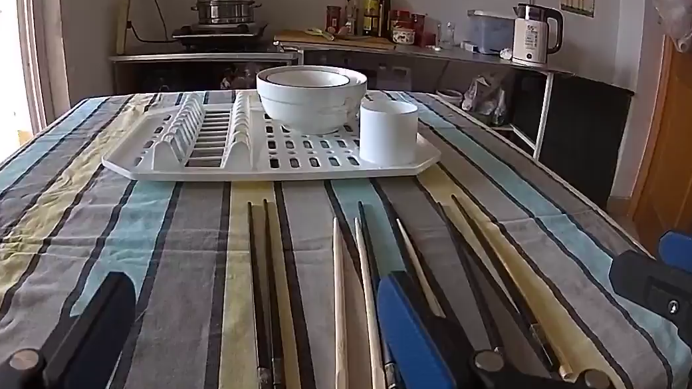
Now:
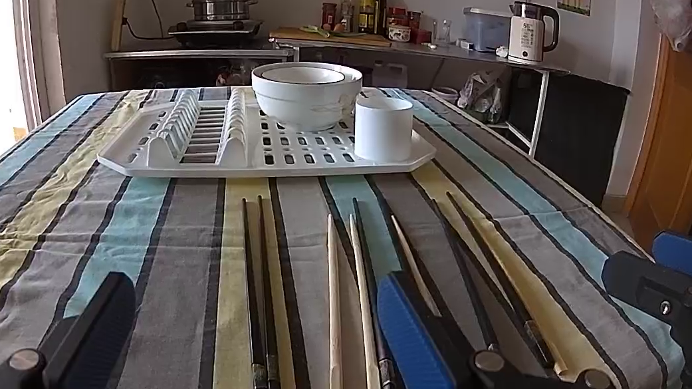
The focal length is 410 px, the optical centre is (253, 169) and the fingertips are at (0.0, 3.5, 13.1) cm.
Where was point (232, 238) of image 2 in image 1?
[238, 242]
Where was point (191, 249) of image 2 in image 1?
[196, 253]
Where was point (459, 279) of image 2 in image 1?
[464, 282]
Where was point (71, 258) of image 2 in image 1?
[76, 261]
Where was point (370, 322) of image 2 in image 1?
[376, 325]
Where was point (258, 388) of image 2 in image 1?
out of view
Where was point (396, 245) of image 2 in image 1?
[401, 249]
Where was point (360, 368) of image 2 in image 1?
[366, 372]
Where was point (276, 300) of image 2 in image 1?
[281, 303]
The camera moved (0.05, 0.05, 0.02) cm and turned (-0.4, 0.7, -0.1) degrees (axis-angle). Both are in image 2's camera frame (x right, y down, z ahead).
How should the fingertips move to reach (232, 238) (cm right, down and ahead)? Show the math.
Same point in image 1: (238, 242)
Lens distortion: small
Corrected for the turn = (238, 242) rotated by (0.4, -0.7, 0.1) degrees = (233, 239)
Parallax in x = 233 − 232 = 1 px, too small to triangulate
Depth by eye ≈ 32.4 cm
Right of the camera = (x − centre x) × depth ÷ focal length = (232 − 253) × 32.4 ÷ 410 = -1.7 cm
Down from the camera = (y − centre y) × depth ÷ focal length = (238 − 169) × 32.4 ÷ 410 = 5.5 cm
From the fingertips = (right, down, depth) − fingertips = (-1.7, 5.5, 32.4) − (0.0, 3.5, 13.1) = (-1.7, 2.0, 19.3) cm
If I closed now, would that point be between the fingertips? no
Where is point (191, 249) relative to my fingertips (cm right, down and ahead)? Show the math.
Same point in image 1: (196, 253)
Lens distortion: small
Corrected for the turn = (196, 253) rotated by (0.4, -0.7, 0.1) degrees = (191, 250)
Parallax in y = 250 − 249 = 1 px, too small to triangulate
Depth by eye ≈ 30.9 cm
Right of the camera ≈ -4.8 cm
Down from the camera ≈ 6.2 cm
From the fingertips = (right, down, depth) − fingertips = (-4.8, 6.2, 30.9) − (0.0, 3.5, 13.1) = (-4.8, 2.7, 17.8) cm
If I closed now, would that point be between the fingertips? no
